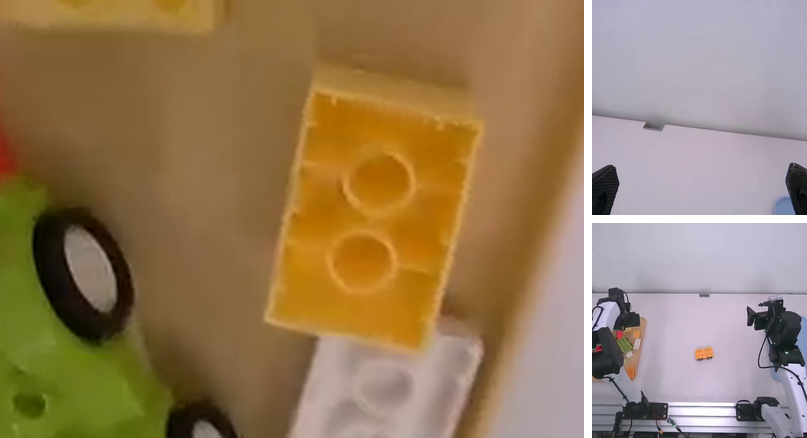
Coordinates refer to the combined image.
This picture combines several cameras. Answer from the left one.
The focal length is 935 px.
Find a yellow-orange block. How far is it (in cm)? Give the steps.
Location: (375, 203)
Edge pixels: (346, 337), (401, 81)
Size in the image = sqrt((401 - 346)^2 + (337 - 81)^2) = 262 px
Physical size ≈ 5.0 cm
Distance from the camera = focal length * physical size / size in the image = 935 * 5.0 / 262 = 17.8 cm
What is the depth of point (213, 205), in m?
0.197
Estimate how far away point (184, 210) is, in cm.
19.7
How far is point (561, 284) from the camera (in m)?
0.197
